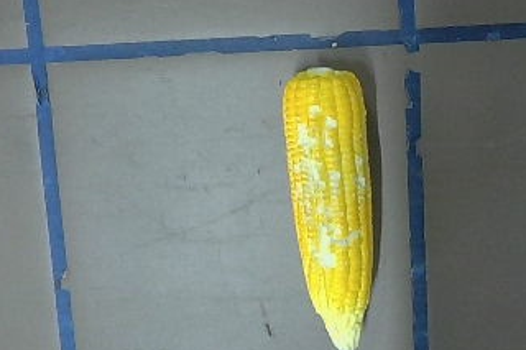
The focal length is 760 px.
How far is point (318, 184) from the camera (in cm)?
45.2
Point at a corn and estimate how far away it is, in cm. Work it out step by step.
Position in the image: (322, 105)
Edge pixels: (295, 212), (370, 207)
Apparent size = √((370 − 295)² + (212 − 207)²) = 75 px
Physical size ≈ 4.6 cm
Distance = focal length × physical size / apparent size = 760 × 4.6 / 75 = 46.6 cm
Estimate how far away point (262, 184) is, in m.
0.499
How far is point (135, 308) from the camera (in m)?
0.514
